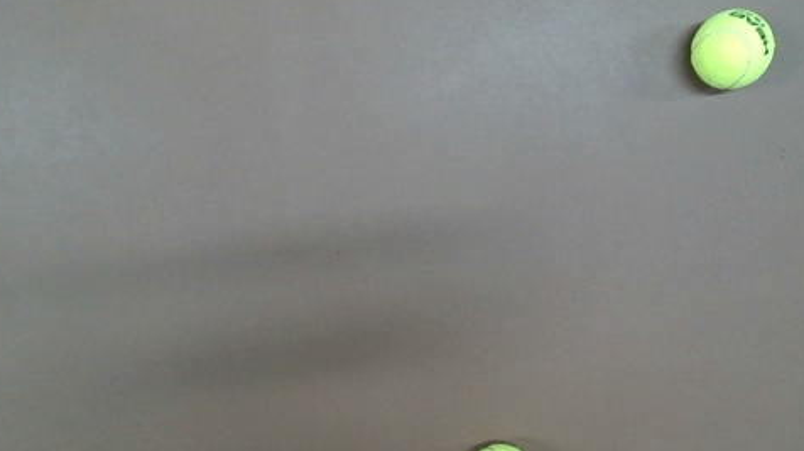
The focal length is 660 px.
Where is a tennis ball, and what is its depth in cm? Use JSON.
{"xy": [732, 48], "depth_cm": 54.5}
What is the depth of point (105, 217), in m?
0.64
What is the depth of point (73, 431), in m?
0.68
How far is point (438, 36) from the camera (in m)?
0.60
